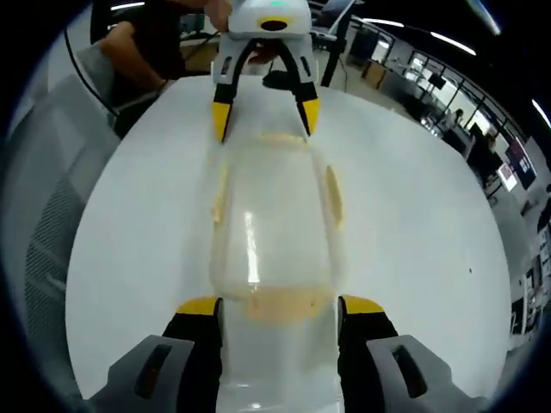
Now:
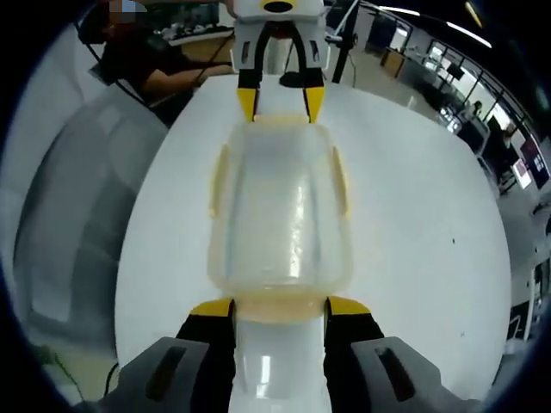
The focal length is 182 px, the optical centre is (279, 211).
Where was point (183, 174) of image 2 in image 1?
[126, 208]
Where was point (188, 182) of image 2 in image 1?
[130, 222]
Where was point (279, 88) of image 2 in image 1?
[262, 90]
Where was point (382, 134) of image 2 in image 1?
[388, 148]
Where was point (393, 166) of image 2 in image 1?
[406, 189]
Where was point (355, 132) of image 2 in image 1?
[360, 145]
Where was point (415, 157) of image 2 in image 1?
[424, 174]
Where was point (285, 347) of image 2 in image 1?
out of view
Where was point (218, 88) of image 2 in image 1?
[188, 89]
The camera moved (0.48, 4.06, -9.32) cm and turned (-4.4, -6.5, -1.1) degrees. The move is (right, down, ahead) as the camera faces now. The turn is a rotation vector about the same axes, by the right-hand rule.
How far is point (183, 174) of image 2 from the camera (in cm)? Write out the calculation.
Same point in image 1: (126, 208)
Lens distortion: too large to triangulate
Estimated depth ≈ 25.3 cm
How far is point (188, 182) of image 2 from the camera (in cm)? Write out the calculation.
Same point in image 1: (130, 222)
Lens distortion: too large to triangulate
Estimated depth ≈ 24.7 cm
